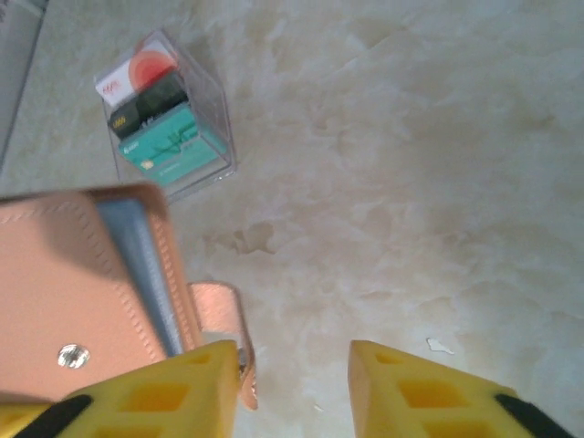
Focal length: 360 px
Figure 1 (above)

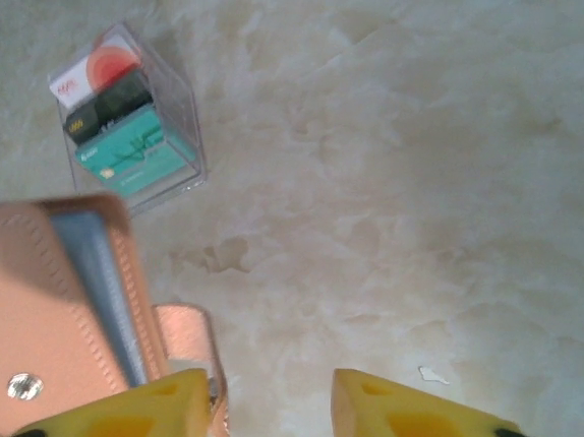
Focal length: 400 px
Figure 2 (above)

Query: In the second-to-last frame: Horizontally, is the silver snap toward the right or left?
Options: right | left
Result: left
